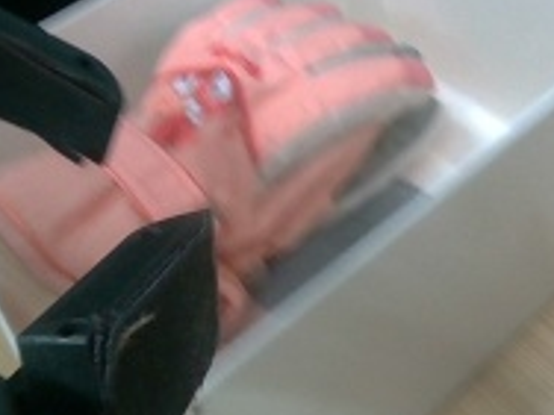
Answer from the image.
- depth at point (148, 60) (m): 0.349
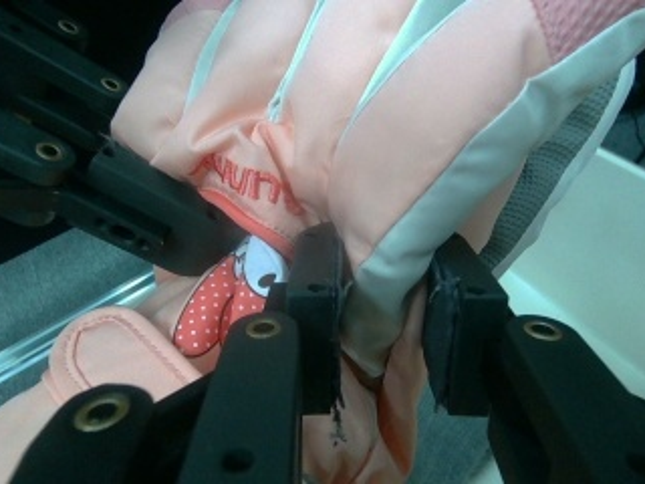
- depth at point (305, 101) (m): 0.091
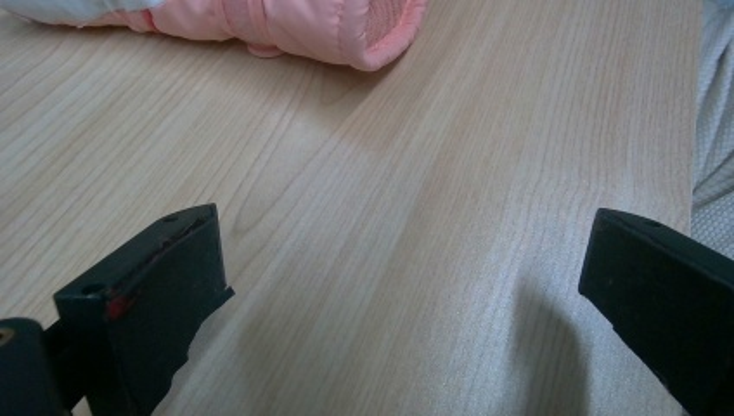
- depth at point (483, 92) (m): 0.145
